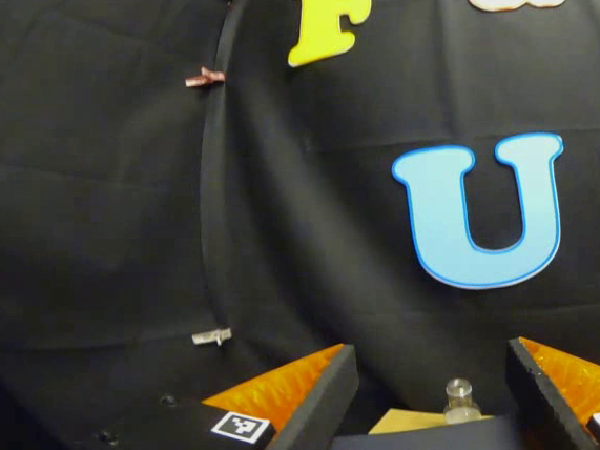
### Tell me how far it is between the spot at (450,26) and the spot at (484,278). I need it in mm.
Just about 597 millimeters.

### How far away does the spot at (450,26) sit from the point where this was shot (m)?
0.540 meters.

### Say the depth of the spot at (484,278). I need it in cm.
About 53.5 centimeters from the camera.

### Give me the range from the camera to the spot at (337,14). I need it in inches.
Depth: 27.7 inches.

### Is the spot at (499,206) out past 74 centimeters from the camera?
No.

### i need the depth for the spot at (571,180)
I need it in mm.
Roughly 438 millimeters from the viewpoint.

